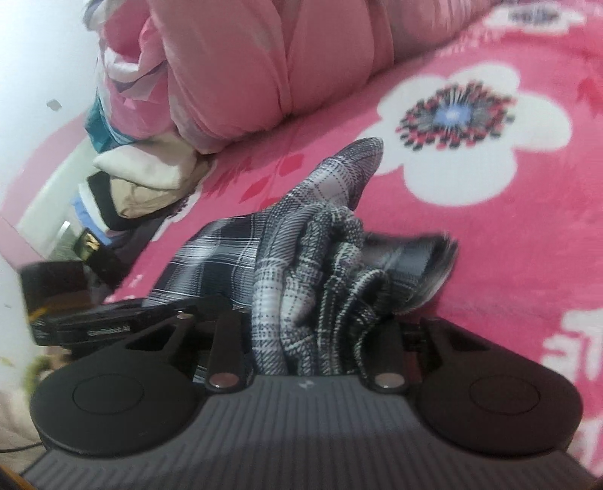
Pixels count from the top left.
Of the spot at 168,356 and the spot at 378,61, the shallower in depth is the spot at 168,356.
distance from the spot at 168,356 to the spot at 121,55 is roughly 52.8 cm
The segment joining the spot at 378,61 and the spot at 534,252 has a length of 39.9 cm.
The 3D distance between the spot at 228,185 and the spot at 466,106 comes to 42.2 cm.
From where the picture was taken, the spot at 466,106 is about 25.5 cm away.
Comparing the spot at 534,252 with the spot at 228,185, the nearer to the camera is the spot at 534,252.
